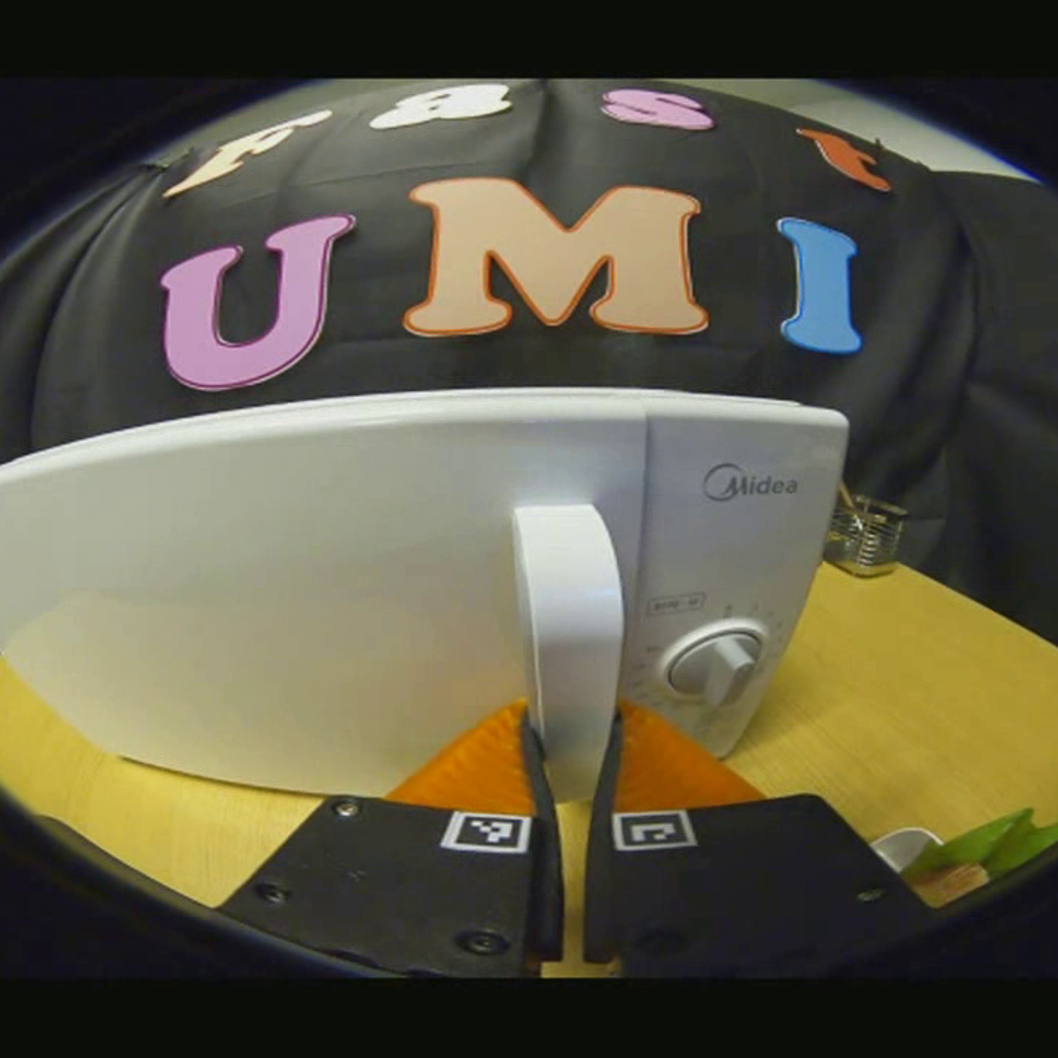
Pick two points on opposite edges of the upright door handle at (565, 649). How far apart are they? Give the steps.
Physical span ≈ 2.1 cm
Edge pixels: (530, 653), (622, 645)
Apparent span = √((622 - 530)² + (653 - 645)²) = 92 px
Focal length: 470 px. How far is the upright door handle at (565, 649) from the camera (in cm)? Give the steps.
Distance = focal length · physical span / apparent span = 470 · 2.1 / 92 = 10.7 cm
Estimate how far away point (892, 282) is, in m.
0.478
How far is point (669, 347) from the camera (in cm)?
54.6
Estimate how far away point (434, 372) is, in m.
0.516
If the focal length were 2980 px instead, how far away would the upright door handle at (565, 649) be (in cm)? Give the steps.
Distance = focal length · physical span / apparent span = 2980 · 2.1 / 92 = 68.0 cm
